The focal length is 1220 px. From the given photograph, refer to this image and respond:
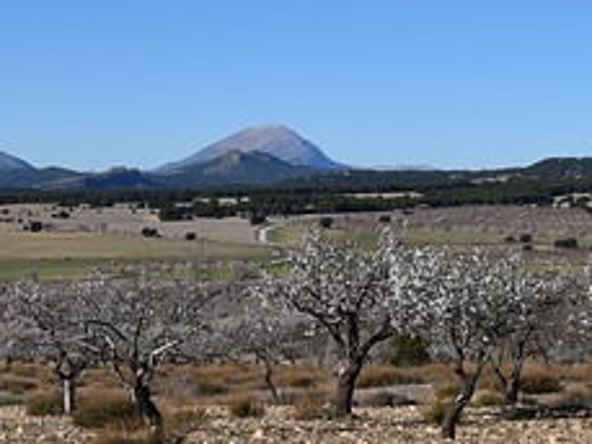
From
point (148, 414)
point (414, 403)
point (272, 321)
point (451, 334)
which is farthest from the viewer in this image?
point (272, 321)

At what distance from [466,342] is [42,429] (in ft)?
37.0

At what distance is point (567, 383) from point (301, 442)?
68.6ft

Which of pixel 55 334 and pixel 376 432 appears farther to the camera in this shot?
pixel 55 334

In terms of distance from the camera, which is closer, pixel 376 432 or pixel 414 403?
pixel 376 432

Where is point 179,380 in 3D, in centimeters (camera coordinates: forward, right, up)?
(4633, -438, -593)

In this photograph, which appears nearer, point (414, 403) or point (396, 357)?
point (414, 403)

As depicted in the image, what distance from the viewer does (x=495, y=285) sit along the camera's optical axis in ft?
115

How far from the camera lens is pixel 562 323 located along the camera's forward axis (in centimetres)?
5499

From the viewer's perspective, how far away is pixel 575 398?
3841 cm

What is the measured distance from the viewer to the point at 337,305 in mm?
34179

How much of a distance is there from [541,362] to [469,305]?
81.1 ft

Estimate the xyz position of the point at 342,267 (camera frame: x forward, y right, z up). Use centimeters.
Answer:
(3536, 133, -128)

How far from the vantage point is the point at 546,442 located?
26041 mm

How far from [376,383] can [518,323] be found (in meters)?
14.0

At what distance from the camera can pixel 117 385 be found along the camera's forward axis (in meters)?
49.5

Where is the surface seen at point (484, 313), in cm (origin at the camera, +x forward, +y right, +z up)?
(3289, 500, -242)

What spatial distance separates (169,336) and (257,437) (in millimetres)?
7398

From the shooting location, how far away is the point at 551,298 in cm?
3828

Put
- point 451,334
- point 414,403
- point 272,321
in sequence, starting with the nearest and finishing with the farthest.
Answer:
point 451,334
point 414,403
point 272,321

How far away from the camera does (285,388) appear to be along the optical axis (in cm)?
4591

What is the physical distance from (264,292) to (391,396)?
5.19 metres

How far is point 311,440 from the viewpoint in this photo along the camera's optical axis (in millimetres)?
26992
